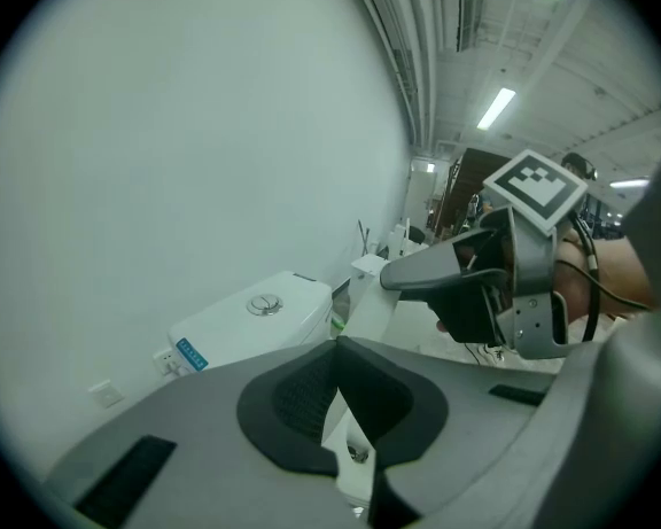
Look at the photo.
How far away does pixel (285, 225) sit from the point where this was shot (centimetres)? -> 76.3 cm or so.
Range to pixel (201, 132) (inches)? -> It's about 13.0 in away.
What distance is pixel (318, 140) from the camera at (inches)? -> 30.1 in.
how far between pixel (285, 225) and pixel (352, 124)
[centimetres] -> About 90.8 cm apart.
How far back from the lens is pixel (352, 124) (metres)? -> It's roughly 0.997 m from the lens.
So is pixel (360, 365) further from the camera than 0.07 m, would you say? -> Yes
